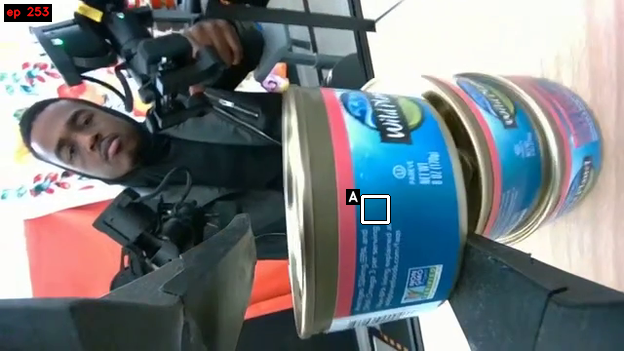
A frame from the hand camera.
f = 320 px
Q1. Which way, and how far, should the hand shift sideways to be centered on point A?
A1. 5 millimeters right to line up with point A.

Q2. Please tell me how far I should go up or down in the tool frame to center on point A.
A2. Moving 20 millimeters up aligns it.

